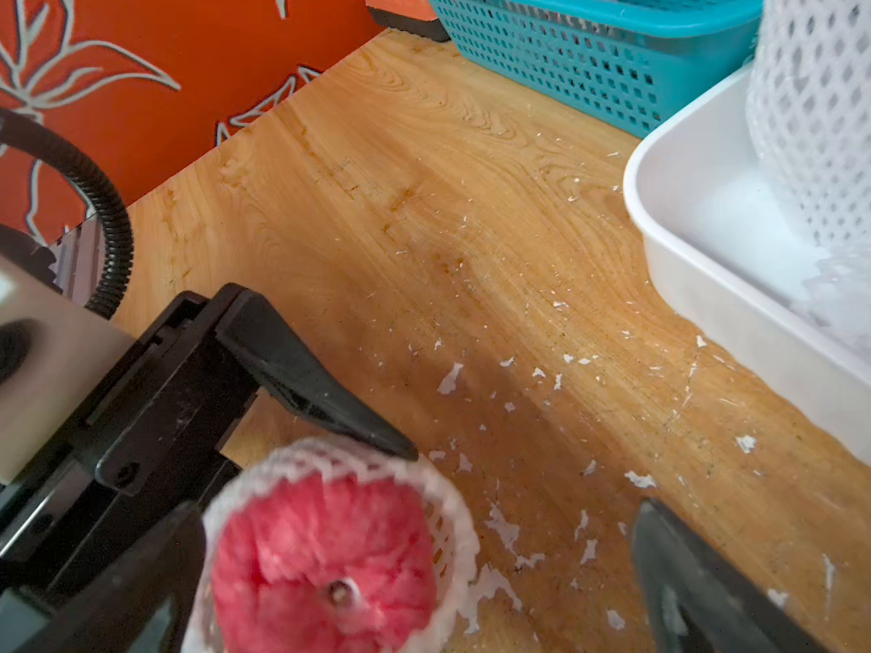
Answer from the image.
(1) To drag the white tray at [736, 247] toward the centre of the photo, which way should it be pulled, left or right?
Solution: left
(2) If the arm reached for the image centre instead of the white tray at [736, 247], which way would it be off from the white tray at [736, 247], right or left?
Solution: left
(3) The teal basket at [629, 56] lands on which side, right or left, if the image is flipped side-to-side?
Solution: left
